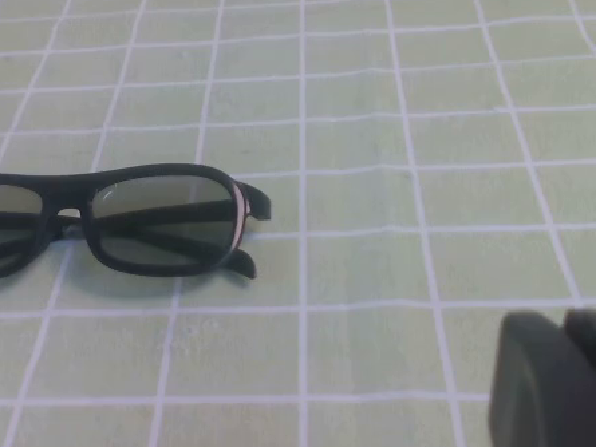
nearest pick (the point at (x=109, y=212), the point at (x=308, y=39)) ... The point at (x=109, y=212)
checked tablecloth (x, y) ... (x=427, y=88)
